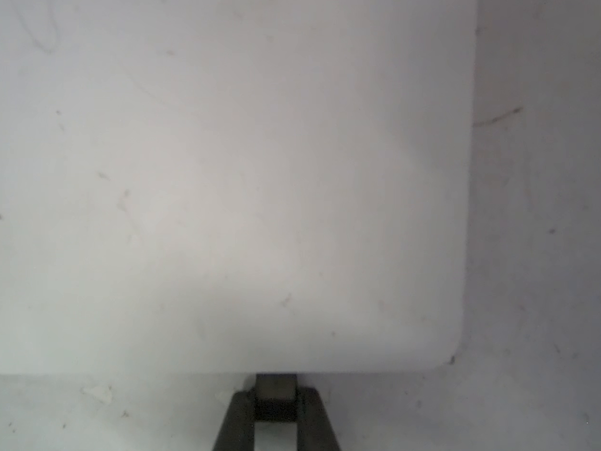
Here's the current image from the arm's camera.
**Question:** Please report the distance between the lens and the scuffed table at 590,242. Tell me briefly.
**Answer:** Depth: 9.5 cm.

**Question:** Please report the distance between the lens and the laptop at 141,167. Tell me briefly.
**Answer:** Depth: 7.6 cm.

**Question:** Please report the distance between the lens and the surface at 58,128. Tell me briefly.
**Answer:** Depth: 7.3 cm.

**Question:** Please report the distance between the lens and the wireless mouse receiver at 276,391. Tell me briefly.
**Answer:** Depth: 9.6 cm.

**Question:** Please report the distance between the lens and the surface at 562,308. Tell me briefly.
**Answer:** Depth: 9.8 cm.

